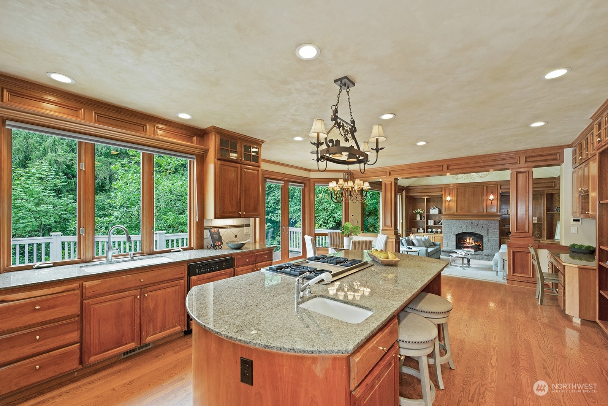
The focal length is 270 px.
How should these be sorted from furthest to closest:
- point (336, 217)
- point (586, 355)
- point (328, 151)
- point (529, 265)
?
point (336, 217), point (529, 265), point (586, 355), point (328, 151)

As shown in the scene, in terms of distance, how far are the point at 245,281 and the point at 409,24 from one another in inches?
84.2

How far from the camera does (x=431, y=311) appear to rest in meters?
2.23

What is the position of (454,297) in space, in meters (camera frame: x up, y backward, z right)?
(-1.62, -4.70, 2.59)

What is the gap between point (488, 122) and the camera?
3.52 meters

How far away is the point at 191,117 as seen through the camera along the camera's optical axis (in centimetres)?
338

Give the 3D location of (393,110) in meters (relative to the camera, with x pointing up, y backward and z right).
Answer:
(1.05, -3.09, 1.02)

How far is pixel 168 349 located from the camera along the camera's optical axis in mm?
2885

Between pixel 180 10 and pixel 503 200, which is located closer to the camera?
pixel 180 10

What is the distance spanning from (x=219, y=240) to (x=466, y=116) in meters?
3.64

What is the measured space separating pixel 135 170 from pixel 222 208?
115 centimetres

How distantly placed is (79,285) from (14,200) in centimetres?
105

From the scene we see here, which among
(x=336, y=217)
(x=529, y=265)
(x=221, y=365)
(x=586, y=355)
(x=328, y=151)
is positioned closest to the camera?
(x=221, y=365)

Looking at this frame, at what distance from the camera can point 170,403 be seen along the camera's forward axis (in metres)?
2.06

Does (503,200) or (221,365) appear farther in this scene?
(503,200)

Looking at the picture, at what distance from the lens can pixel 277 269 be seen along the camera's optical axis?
2.51m

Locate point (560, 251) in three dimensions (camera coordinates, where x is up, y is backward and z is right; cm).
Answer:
(-80, -452, 426)

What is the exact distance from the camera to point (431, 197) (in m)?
10.6

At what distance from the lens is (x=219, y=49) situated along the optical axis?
197 cm

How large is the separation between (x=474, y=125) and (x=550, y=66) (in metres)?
1.53

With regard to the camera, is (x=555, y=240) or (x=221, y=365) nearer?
(x=221, y=365)

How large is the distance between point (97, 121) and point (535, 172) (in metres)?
10.6

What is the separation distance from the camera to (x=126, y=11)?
5.21 ft
